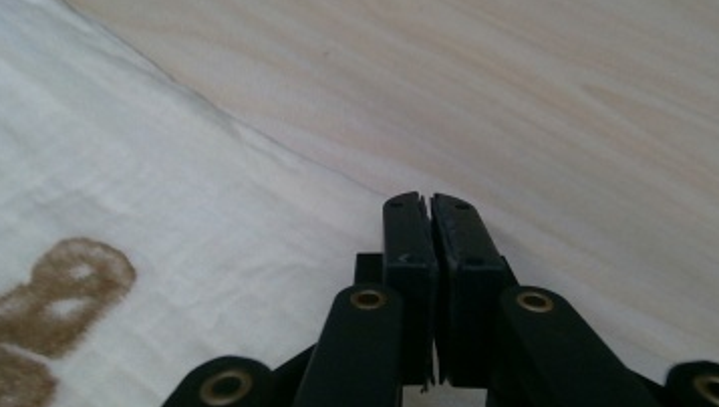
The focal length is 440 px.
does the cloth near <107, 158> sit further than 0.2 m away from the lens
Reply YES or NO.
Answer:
NO
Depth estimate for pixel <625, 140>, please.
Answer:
0.135 m
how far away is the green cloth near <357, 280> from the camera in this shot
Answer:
I don't see the green cloth anywhere in the frame.
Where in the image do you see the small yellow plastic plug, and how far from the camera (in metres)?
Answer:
I can't see the small yellow plastic plug here.
